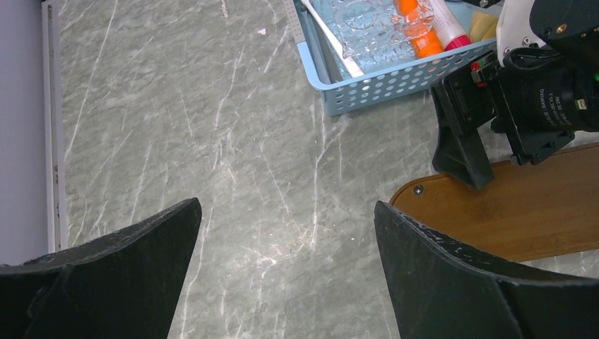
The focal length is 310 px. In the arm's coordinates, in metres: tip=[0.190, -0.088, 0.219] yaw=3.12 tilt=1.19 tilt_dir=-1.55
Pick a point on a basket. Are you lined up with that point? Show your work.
Basket: pixel (404, 79)
Going straight down, the gripper lands at: (313, 241)
Offset right in the picture ≈ 0.103 m
Offset up in the picture ≈ 0.167 m
Picture right, in the arm's axes = (cos(yaw), sin(yaw)) = (cos(3.12), sin(3.12)) = (-1.000, 0.022)
Picture up, in the arm's axes = (-sin(yaw), cos(yaw)) = (-0.022, -1.000)
Move = offset right × picture right + offset up × picture up = 0.103 × (-1.000, 0.022) + 0.167 × (-0.022, -1.000) = (-0.107, -0.165) m
Goal = tip + move = (0.190, -0.088) + (-0.107, -0.165) = (0.083, -0.253) m
Length of the move = √((-0.107)² + (-0.165)²) = 0.197 m
Lined up (within 0.02 m)? 0.197 ≥ 0.02, so no
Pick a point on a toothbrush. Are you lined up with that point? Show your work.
Toothbrush: pixel (350, 66)
Going straight down, the gripper lands at: (313, 241)
Offset right in the picture ≈ 0.049 m
Offset up in the picture ≈ 0.217 m
Picture right, in the arm's axes = (cos(yaw), sin(yaw)) = (cos(3.12), sin(3.12)) = (-1.000, 0.022)
Picture up, in the arm's axes = (-sin(yaw), cos(yaw)) = (-0.022, -1.000)
Move = offset right × picture right + offset up × picture up = 0.049 × (-1.000, 0.022) + 0.217 × (-0.022, -1.000) = (-0.054, -0.216) m
Goal = tip + move = (0.190, -0.088) + (-0.054, -0.216) = (0.136, -0.304) m
Length of the move = √((-0.054)² + (-0.216)²) = 0.223 m
Lined up (within 0.02 m)? 0.223 ≥ 0.02, so no
